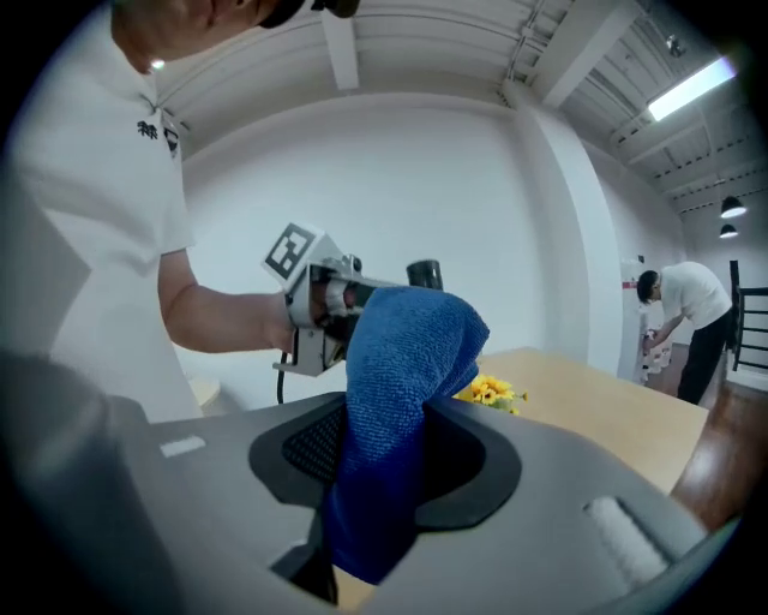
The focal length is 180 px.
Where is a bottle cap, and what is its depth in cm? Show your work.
Location: (423, 275)
Edge pixels: (408, 277), (440, 273)
Size in pixels = √((440 − 408)² + (277 − 273)²) = 32 px
Actual size ≈ 3.2 cm
Depth = focal length × actual size / size in pixels = 180 × 3.2 / 32 = 18.0 cm
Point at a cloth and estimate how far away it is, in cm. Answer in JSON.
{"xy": [405, 386], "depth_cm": 8.3}
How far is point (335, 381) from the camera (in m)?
0.92
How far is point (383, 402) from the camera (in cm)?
8.2
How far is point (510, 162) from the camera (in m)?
0.94
